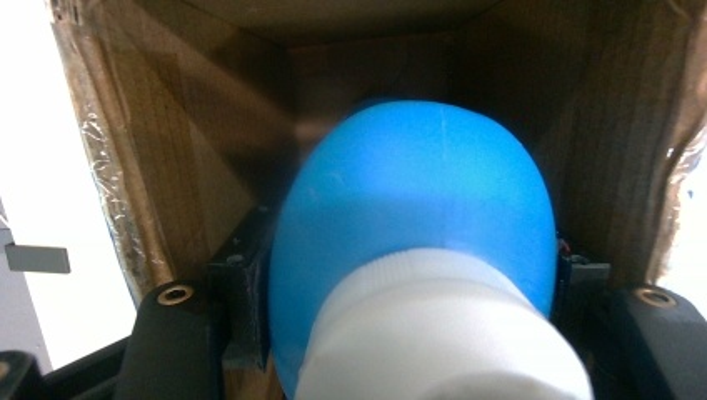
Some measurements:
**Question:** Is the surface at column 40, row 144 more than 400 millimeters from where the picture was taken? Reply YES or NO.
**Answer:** NO

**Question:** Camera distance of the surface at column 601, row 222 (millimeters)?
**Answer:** It's roughly 68 millimeters from the lens.

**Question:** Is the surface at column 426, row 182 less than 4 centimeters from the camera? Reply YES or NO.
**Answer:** NO

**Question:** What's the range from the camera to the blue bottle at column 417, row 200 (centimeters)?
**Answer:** Around 6.5 centimeters.

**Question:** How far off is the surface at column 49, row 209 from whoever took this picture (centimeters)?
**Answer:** Its depth is about 25.9 centimeters.

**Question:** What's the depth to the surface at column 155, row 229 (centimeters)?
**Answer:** 7.0 centimeters.

